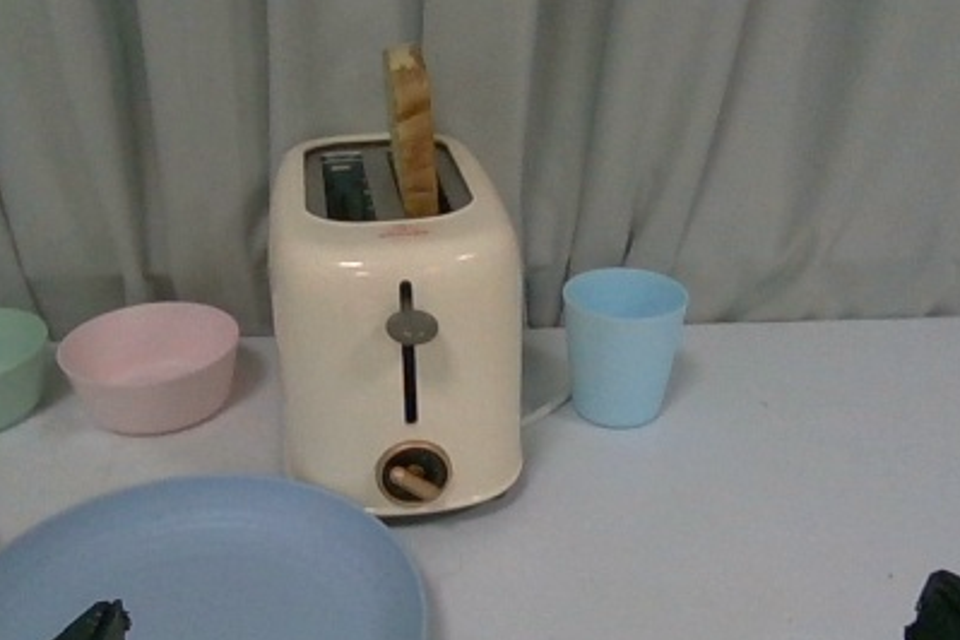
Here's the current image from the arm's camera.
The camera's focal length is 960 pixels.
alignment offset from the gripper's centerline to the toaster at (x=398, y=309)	left 1.2 cm and down 12.6 cm
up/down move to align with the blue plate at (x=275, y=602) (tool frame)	down 26.2 cm
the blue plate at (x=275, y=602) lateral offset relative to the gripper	left 7.3 cm
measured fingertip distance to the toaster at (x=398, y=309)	36.6 cm
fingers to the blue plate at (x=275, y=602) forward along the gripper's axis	28.6 cm
